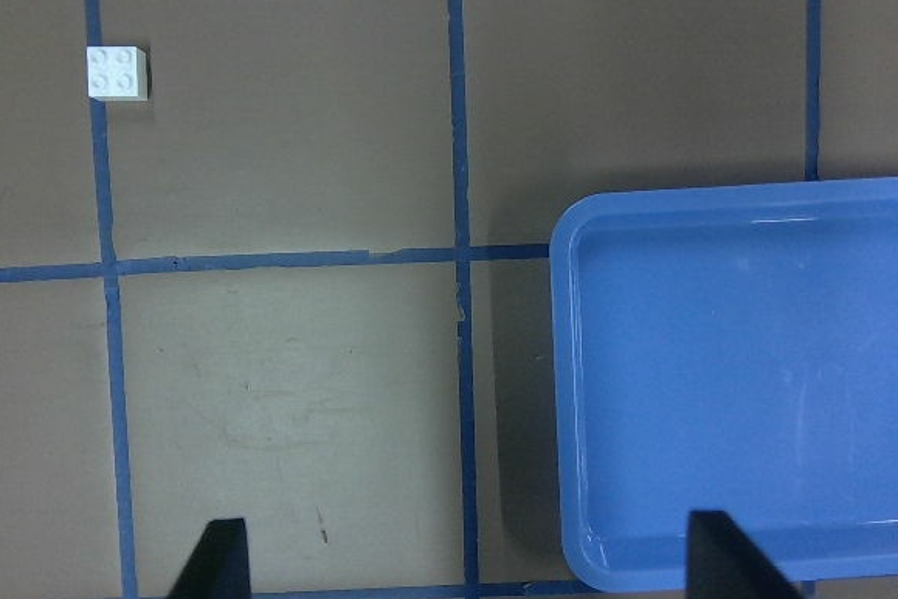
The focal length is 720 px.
Q1. Is the blue tray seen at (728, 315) on the gripper's right or left side?
A1. right

Q2. how far do I still have to push forward to be even with the blue tray
A2. approximately 34.0 cm

